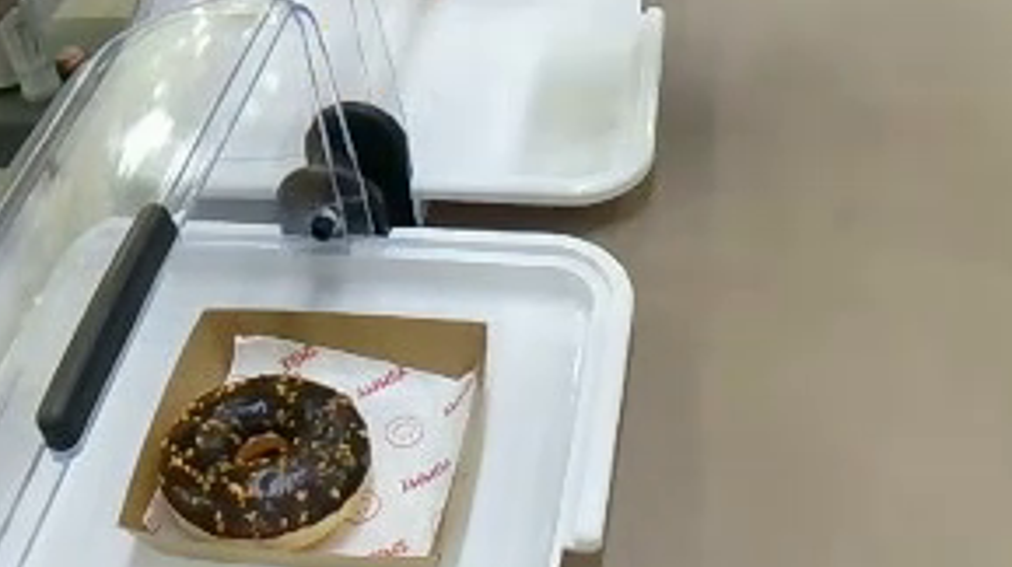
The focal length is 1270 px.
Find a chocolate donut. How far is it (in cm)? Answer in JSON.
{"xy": [267, 460], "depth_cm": 54.7}
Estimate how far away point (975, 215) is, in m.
0.65
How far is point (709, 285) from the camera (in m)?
0.63
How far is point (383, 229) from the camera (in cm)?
63.9
